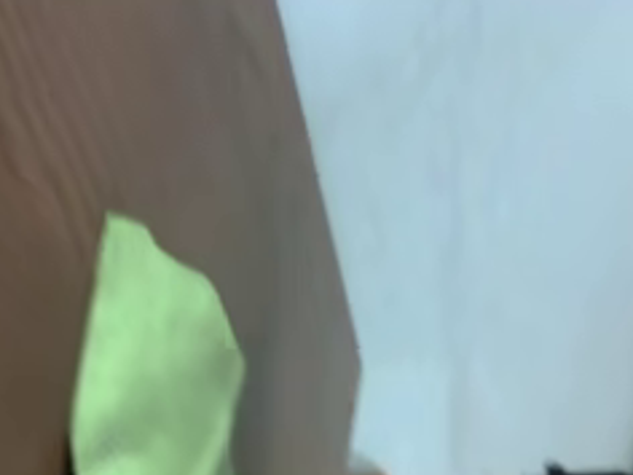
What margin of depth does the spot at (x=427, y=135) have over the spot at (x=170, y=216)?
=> 13.0 inches
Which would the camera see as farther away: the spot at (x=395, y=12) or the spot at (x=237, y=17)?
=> the spot at (x=395, y=12)
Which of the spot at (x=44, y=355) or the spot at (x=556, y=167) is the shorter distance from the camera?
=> the spot at (x=44, y=355)
